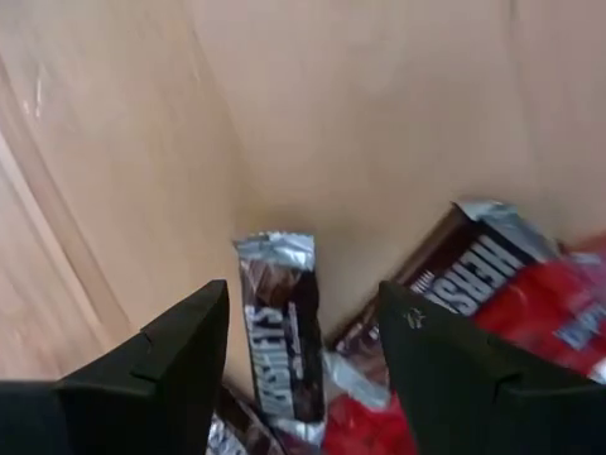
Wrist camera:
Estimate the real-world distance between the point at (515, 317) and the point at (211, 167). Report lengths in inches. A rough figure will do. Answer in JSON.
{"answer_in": 5}

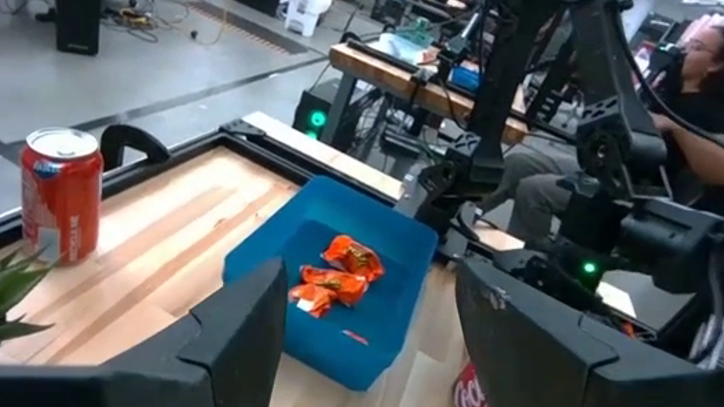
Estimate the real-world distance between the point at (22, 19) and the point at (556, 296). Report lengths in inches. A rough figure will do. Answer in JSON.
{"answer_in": 155}

